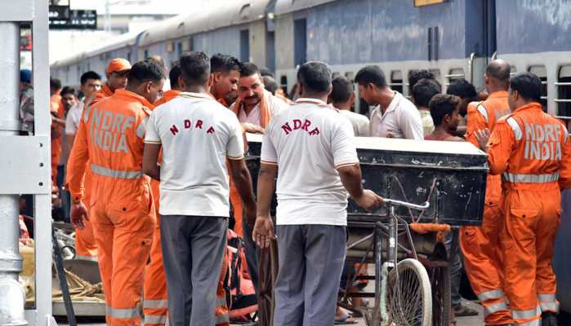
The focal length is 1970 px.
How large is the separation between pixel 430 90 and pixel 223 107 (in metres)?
4.80

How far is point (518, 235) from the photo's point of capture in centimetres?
1282

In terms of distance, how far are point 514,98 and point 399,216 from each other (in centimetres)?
221

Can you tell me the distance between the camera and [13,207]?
7095mm

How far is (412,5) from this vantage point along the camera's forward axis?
18.6 m

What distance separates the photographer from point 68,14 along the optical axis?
124ft

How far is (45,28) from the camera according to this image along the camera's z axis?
728 centimetres

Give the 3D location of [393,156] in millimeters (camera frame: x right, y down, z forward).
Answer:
(597, -34, 10903)

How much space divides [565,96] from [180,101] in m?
3.67

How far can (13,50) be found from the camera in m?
6.97

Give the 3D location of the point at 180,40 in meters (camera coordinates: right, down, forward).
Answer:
(-2.03, -2.37, 37.99)

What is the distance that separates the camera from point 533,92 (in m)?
12.7

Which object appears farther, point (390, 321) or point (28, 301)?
point (28, 301)

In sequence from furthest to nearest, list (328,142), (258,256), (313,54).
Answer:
1. (313,54)
2. (258,256)
3. (328,142)

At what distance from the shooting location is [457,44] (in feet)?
54.7

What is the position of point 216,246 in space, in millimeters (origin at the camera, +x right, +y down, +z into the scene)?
(-384, 463, 10898)

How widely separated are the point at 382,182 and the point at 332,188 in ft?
2.29

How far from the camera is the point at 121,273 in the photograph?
11.7 m

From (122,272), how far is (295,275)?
158 centimetres

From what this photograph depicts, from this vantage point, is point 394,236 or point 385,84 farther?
point 385,84

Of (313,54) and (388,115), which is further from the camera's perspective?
(313,54)

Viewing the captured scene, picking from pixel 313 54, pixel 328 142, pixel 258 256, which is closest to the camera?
pixel 328 142

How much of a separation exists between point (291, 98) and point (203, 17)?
12.5 meters
